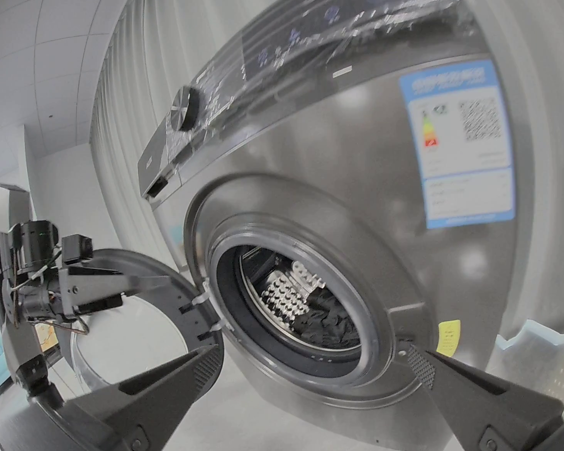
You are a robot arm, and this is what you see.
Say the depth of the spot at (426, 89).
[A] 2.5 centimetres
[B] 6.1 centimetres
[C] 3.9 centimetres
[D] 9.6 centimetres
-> [D] 9.6 centimetres
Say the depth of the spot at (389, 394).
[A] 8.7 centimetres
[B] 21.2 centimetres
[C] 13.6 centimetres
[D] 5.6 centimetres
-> [B] 21.2 centimetres
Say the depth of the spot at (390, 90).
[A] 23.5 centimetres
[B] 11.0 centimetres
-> [B] 11.0 centimetres
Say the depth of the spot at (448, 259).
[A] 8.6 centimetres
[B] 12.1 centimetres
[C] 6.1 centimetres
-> [B] 12.1 centimetres
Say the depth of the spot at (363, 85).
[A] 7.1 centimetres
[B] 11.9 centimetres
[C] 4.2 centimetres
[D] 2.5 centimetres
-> [B] 11.9 centimetres
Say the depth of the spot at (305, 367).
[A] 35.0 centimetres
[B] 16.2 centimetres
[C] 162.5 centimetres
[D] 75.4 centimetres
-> [A] 35.0 centimetres
